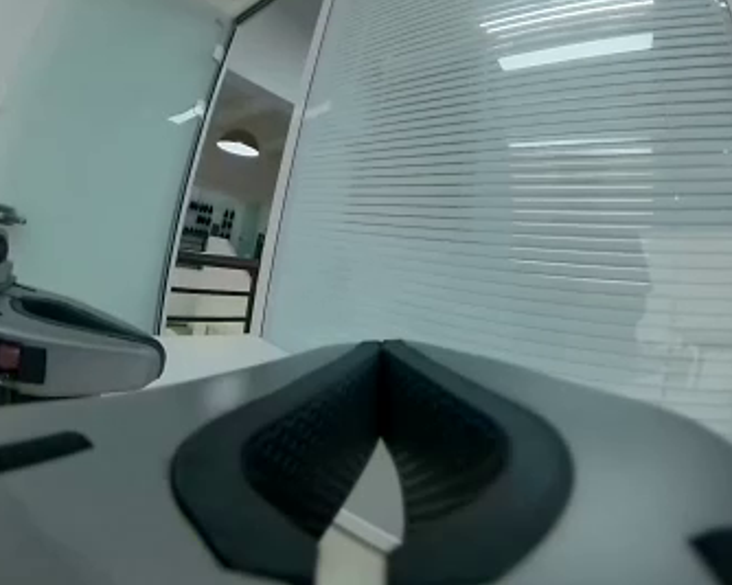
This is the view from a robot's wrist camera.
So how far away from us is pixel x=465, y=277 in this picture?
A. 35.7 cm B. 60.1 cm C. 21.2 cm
B
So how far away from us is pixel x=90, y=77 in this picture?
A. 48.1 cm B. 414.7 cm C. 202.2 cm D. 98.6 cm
D
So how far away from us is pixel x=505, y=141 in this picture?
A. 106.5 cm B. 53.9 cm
B
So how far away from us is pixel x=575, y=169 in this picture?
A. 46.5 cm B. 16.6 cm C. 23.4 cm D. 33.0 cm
A
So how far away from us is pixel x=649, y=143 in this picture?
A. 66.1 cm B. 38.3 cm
B
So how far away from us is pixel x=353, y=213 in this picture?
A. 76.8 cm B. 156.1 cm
A
